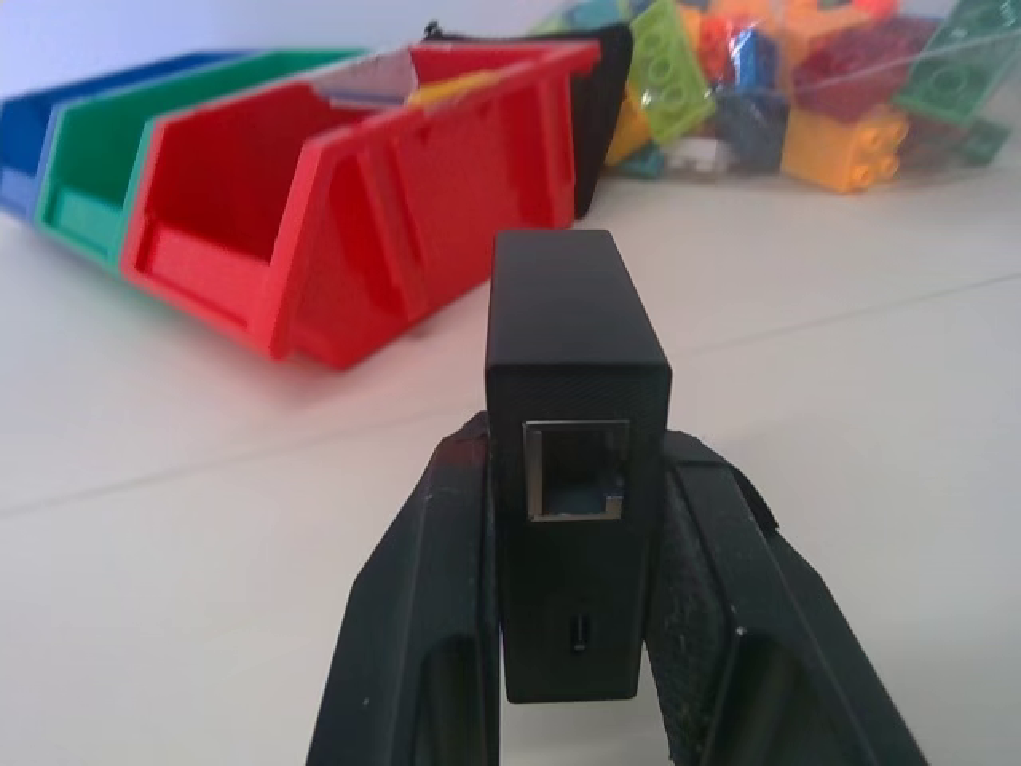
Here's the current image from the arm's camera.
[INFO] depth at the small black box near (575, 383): 7 cm
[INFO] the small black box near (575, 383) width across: 2 cm
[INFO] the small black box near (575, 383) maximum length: 7 cm
